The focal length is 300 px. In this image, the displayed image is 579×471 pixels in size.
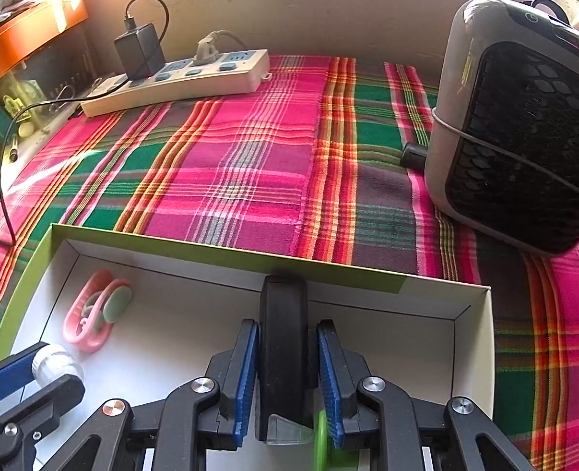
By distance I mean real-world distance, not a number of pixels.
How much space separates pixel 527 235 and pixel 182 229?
20.5 cm

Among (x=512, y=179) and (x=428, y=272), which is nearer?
(x=512, y=179)

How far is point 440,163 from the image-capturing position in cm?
13.6

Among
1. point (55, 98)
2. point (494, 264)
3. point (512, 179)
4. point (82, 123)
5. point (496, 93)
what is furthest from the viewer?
point (55, 98)

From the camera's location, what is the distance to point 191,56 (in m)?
0.40

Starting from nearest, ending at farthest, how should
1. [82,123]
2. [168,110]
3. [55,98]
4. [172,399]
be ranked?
[172,399] < [168,110] < [82,123] < [55,98]

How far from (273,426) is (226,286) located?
7.7cm

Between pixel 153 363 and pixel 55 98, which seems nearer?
pixel 153 363

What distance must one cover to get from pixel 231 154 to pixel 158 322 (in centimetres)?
13.1

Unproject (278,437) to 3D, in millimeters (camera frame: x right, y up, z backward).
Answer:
(-3, -67, -82)

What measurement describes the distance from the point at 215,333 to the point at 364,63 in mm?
339

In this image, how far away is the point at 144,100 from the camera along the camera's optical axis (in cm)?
29.1

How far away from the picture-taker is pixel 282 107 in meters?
0.25

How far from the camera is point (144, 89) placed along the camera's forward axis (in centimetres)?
28.0

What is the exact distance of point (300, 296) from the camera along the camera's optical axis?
0.11m

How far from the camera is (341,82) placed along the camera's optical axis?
27.8 centimetres

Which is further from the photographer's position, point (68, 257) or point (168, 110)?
point (168, 110)

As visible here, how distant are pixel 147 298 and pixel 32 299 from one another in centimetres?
8.2

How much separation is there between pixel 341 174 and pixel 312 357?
12.5 cm

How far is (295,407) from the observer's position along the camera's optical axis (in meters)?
0.09

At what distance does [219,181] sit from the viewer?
0.20 meters

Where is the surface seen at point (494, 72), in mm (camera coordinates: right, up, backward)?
(85, 69, -87)

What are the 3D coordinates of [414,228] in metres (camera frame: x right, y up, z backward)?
(0.072, 0.005, -0.160)
